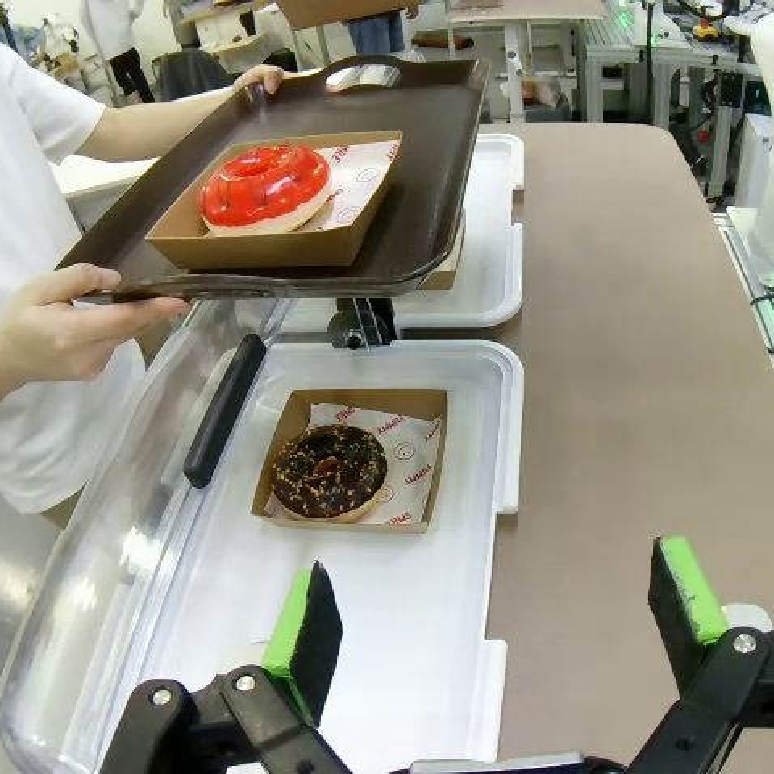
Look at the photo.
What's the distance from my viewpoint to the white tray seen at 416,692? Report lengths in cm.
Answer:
35.3 centimeters
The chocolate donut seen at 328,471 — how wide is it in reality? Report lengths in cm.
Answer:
9.0 centimeters
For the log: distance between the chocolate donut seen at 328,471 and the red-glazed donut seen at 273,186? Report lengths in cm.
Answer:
22.1 centimeters
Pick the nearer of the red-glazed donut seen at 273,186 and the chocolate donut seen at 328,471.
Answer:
the red-glazed donut
